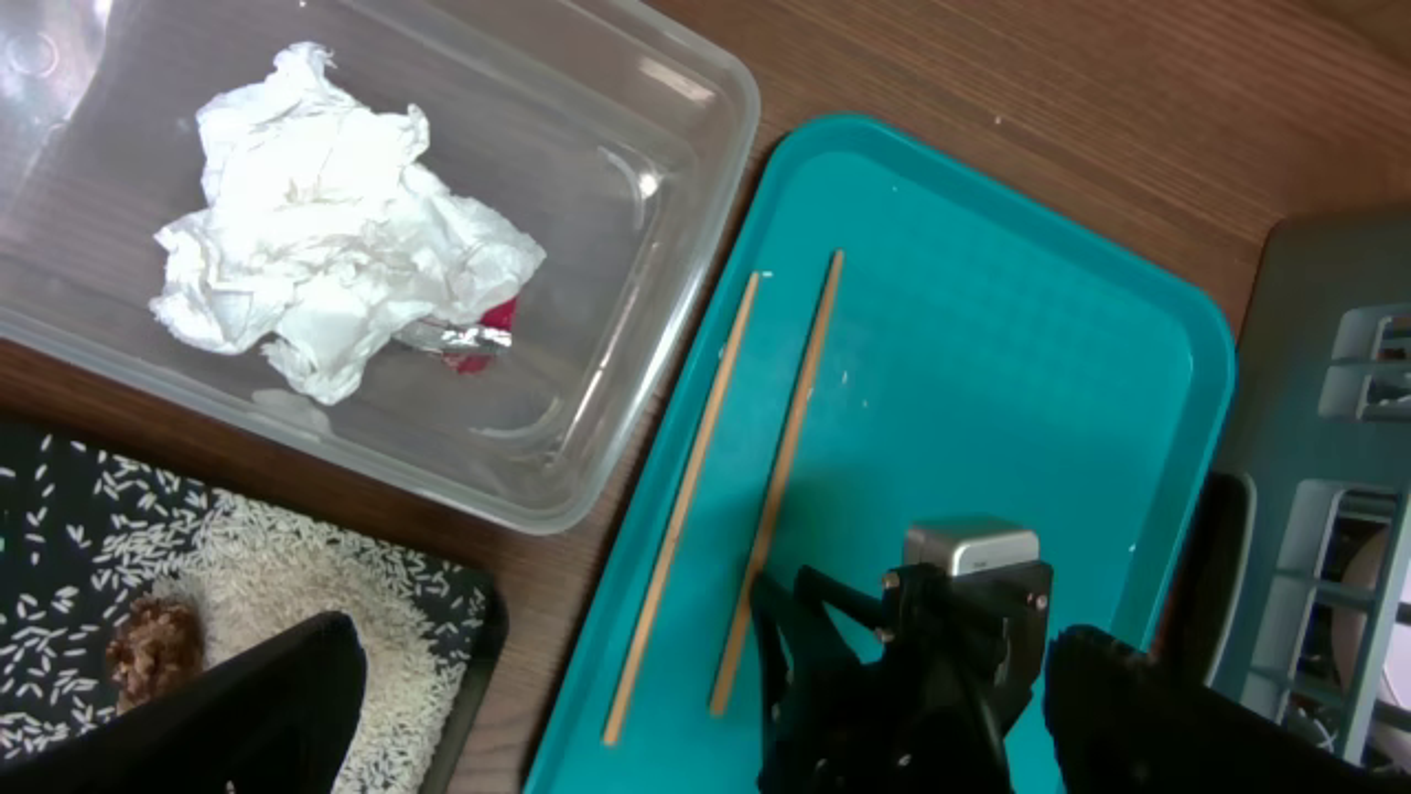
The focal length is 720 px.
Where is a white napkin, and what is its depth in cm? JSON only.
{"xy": [336, 250], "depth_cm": 27.2}
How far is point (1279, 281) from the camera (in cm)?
42.5
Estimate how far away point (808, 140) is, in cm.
36.4
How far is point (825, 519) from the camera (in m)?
0.373
